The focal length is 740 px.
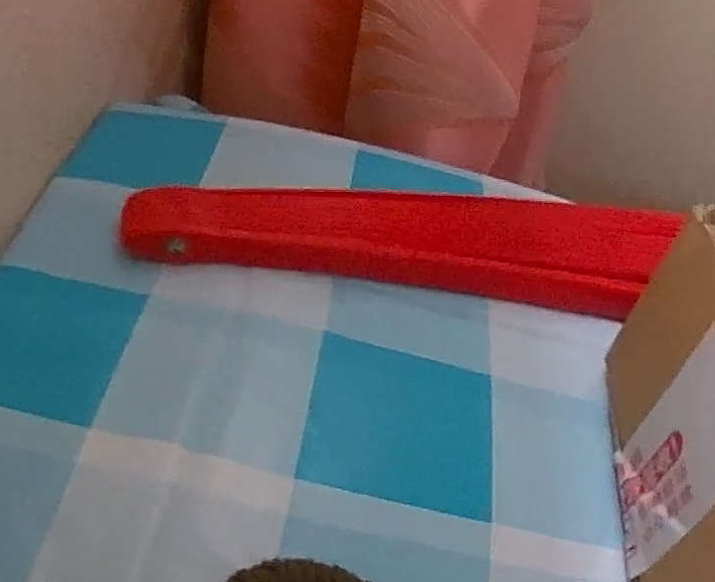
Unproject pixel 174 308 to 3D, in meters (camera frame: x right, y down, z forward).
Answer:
(-0.056, 0.005, 0.224)

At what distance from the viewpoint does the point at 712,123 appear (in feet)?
3.238

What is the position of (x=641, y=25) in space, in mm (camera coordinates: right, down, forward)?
(390, -370, 912)

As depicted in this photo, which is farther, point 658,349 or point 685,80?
point 685,80

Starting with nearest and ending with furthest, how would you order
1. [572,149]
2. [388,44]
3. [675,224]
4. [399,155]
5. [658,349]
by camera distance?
[658,349], [675,224], [399,155], [388,44], [572,149]

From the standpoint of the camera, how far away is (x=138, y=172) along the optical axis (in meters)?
0.275

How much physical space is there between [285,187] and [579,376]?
12.1 centimetres

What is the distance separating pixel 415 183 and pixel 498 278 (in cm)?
6.5

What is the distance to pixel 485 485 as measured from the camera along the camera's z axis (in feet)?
0.661

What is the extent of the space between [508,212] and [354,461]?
0.411 feet

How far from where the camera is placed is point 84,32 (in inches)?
10.47

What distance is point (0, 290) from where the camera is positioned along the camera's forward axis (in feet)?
0.705

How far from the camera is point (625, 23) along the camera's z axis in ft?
3.000

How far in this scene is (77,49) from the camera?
0.263 meters

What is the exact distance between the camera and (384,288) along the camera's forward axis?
255 mm

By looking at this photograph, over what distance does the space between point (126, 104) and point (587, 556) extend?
260 millimetres

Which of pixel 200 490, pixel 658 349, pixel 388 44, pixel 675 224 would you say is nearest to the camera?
pixel 200 490

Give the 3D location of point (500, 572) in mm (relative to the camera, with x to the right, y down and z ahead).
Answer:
(39, 71, 181)

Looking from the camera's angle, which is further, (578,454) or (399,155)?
(399,155)

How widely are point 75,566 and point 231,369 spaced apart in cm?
7.6

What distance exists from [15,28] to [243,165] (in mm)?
109

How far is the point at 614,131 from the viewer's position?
1.018 meters

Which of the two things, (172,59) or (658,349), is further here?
(172,59)
